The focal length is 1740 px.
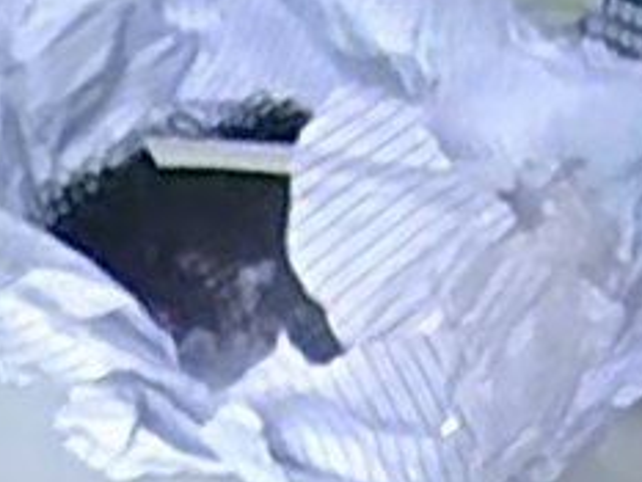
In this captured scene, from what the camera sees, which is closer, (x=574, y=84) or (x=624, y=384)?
(x=624, y=384)

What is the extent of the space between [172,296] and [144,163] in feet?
0.191

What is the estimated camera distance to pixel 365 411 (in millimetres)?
508

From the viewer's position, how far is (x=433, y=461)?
0.520m

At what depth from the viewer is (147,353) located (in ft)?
1.707

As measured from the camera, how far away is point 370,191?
0.511m

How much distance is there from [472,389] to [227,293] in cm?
12.5

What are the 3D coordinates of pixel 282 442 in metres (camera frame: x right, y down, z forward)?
(-0.011, 0.061, 0.531)

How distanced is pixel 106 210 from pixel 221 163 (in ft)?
0.149

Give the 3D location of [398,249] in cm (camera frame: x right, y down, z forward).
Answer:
(2.2, 0.2, 50.8)

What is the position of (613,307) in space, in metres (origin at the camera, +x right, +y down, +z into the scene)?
(0.093, 0.021, 0.547)

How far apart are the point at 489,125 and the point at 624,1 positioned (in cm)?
6.7

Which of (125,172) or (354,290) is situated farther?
(125,172)

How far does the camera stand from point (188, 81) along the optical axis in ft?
2.344

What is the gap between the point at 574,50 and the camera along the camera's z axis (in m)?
0.621

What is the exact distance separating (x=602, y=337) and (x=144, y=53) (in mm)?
231

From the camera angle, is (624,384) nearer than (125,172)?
Yes

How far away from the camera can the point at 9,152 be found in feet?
2.163

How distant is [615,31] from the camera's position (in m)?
0.607

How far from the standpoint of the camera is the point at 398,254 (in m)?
0.507

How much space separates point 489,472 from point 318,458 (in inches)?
2.04
